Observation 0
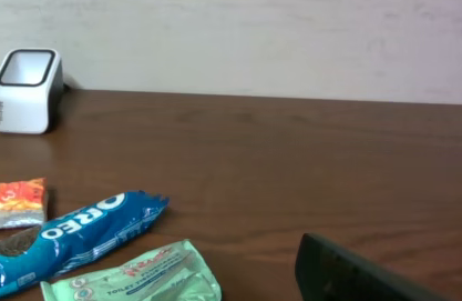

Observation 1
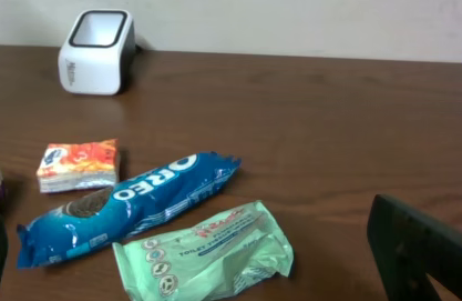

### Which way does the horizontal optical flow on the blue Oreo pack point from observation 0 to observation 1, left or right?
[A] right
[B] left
A

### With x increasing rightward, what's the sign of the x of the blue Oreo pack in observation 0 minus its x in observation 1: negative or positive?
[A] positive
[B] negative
B

